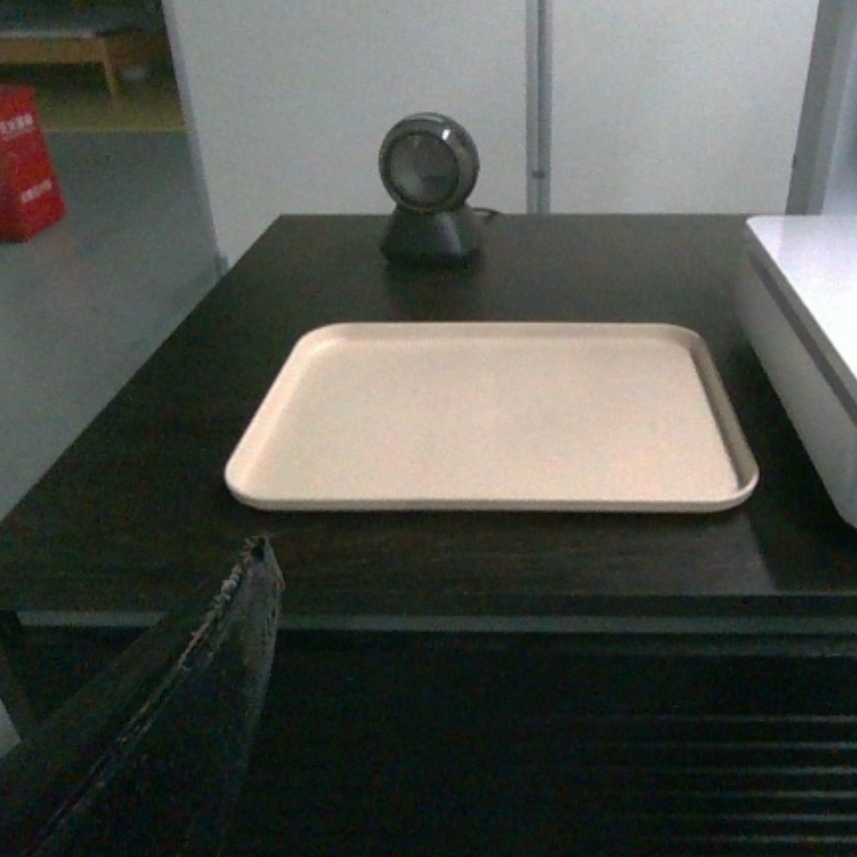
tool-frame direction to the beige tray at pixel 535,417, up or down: down
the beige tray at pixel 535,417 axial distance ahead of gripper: 36 cm
